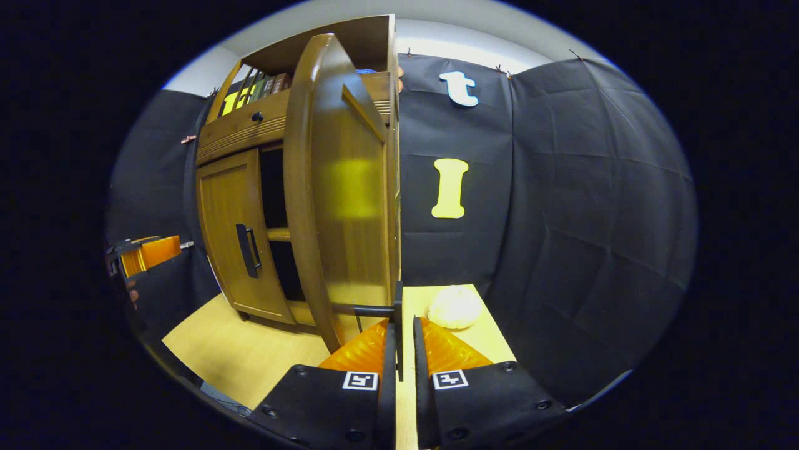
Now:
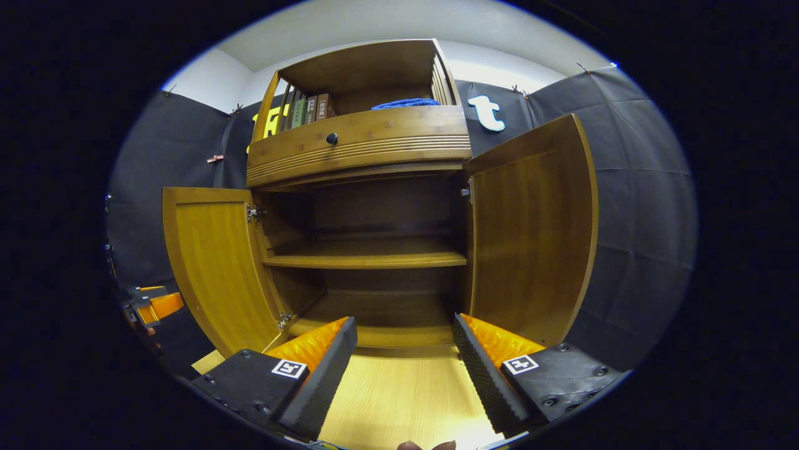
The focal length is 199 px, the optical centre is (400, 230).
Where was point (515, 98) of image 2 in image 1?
[497, 77]
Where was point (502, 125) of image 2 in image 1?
[475, 101]
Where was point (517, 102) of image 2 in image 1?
[498, 81]
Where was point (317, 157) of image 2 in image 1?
[246, 135]
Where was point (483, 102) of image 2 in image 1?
[456, 78]
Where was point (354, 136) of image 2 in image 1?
[277, 112]
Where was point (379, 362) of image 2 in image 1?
[313, 337]
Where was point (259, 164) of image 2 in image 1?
[206, 145]
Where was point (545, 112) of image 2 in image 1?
[527, 92]
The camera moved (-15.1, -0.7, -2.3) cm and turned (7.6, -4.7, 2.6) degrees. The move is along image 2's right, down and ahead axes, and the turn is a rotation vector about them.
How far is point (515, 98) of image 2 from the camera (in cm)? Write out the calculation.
In image 1: (497, 77)
Lens distortion: too large to triangulate
Depth by eye ≈ 88.3 cm
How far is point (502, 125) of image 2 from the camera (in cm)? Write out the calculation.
In image 1: (475, 101)
Lens distortion: too large to triangulate
Depth by eye ≈ 89.6 cm
